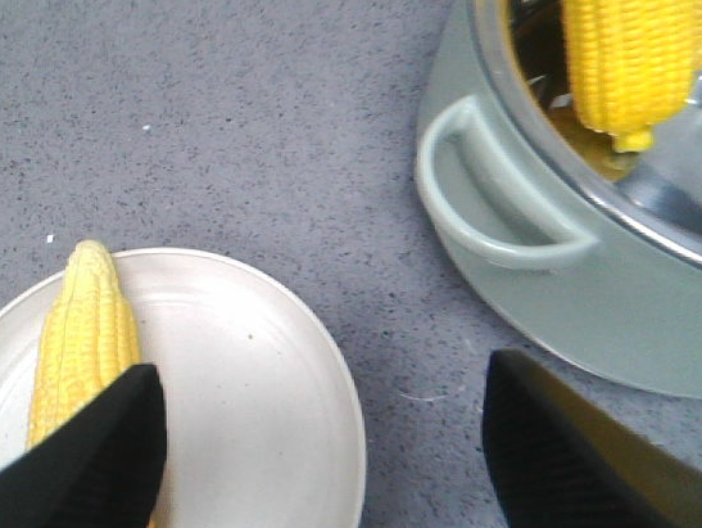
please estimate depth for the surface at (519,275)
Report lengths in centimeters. approximately 27.0cm
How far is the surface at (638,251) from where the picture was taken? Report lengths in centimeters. approximately 21.4cm
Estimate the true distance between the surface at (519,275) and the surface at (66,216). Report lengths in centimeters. approximately 24.4cm
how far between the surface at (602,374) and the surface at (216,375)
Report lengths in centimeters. approximately 17.7cm
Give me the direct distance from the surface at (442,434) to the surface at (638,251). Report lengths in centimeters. approximately 14.1cm
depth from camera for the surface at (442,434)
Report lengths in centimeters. approximately 31.3cm
